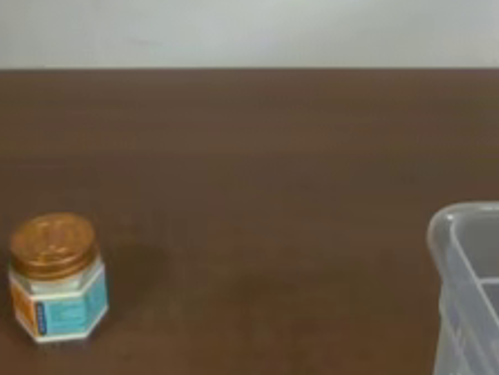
| the jar depth (centimetres) | 32 |
| the jar breadth (centimetres) | 4 |
